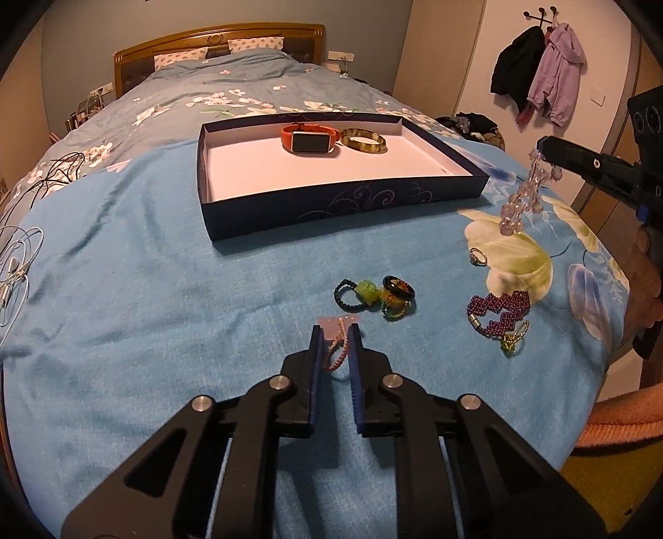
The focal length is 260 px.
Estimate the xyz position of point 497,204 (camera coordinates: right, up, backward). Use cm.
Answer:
(21.0, 8.1, -27.1)

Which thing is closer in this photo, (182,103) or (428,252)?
(428,252)

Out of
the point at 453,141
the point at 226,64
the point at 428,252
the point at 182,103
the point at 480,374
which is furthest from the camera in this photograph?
the point at 226,64

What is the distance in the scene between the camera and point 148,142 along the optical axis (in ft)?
1.235

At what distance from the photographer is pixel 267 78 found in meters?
1.133

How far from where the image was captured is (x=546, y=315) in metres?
0.161

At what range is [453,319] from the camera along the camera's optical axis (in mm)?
150

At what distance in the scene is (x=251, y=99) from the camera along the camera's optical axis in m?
0.668

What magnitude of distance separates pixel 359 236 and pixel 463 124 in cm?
173.6

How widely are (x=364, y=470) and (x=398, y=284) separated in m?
0.105

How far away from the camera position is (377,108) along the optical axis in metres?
0.838

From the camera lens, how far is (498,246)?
21.0cm

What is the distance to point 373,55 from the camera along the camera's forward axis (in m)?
1.830

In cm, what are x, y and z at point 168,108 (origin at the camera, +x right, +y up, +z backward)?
(-46.9, 45.3, -50.4)

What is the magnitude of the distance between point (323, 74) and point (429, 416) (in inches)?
68.23

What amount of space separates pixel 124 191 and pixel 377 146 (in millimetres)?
298

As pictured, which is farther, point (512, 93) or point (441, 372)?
point (512, 93)
